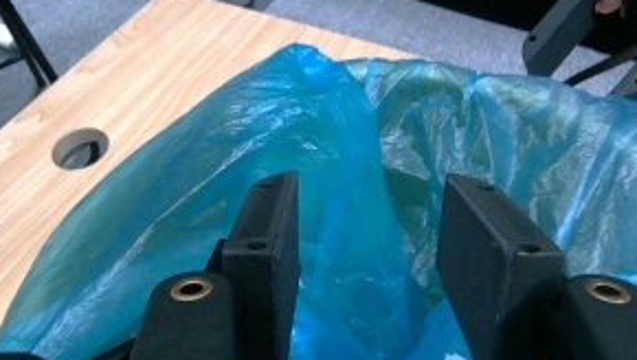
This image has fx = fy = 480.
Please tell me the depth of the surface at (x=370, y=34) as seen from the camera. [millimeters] It's 1503 millimeters away.
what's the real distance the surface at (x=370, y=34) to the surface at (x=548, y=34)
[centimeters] roughly 136.5 centimeters
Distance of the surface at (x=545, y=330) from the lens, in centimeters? 7.3 centimeters, roughly.
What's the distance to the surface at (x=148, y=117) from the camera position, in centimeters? Roughly 45.6 centimeters.
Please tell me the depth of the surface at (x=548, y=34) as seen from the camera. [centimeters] The surface at (x=548, y=34) sits about 19.8 centimeters away.
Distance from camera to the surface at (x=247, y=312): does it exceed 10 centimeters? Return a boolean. false
